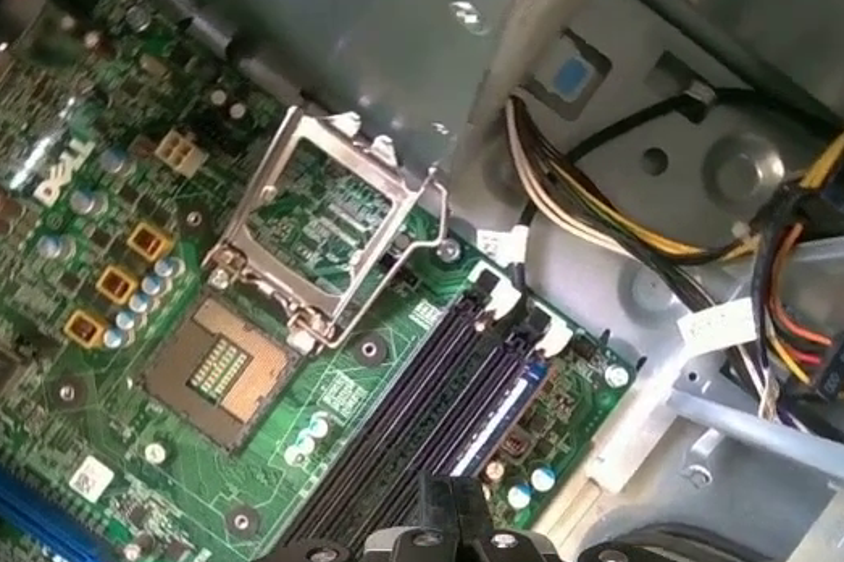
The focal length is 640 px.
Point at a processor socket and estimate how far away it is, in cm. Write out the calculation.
Location: (236, 354)
Opposite edges: (170, 338), (265, 405)
Size in pixels = √((265 − 170)² + (405 − 338)²) = 116 px
True size ≈ 4.0 cm
Depth = focal length × true size / size in pixels = 640 × 4.0 / 116 = 22.1 cm
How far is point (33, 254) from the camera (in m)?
0.219
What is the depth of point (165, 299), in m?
0.219
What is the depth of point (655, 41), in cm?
22.7
